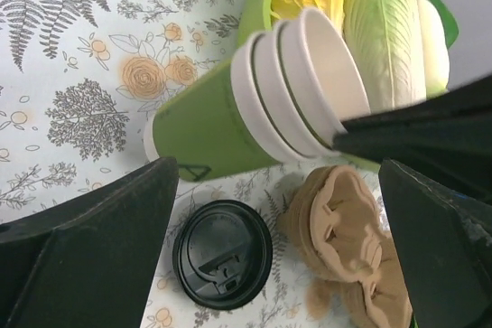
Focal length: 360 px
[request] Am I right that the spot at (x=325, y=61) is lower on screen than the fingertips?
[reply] no
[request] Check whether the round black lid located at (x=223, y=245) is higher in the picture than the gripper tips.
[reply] no
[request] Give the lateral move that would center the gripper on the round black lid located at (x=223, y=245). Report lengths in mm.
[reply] 52 millimeters to the left
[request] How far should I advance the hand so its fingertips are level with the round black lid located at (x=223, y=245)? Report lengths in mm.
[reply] 40 millimeters
